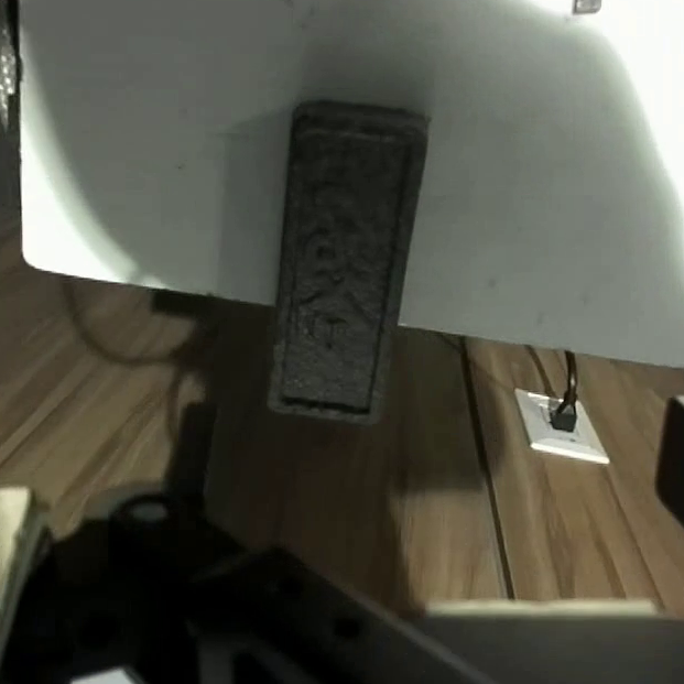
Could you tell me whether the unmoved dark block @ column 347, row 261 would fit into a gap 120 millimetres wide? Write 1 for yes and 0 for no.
1
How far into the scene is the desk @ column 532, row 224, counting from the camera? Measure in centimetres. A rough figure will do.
32
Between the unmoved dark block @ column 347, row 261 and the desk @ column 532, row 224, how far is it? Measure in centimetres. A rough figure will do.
8
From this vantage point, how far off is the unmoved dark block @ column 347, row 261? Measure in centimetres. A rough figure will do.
32
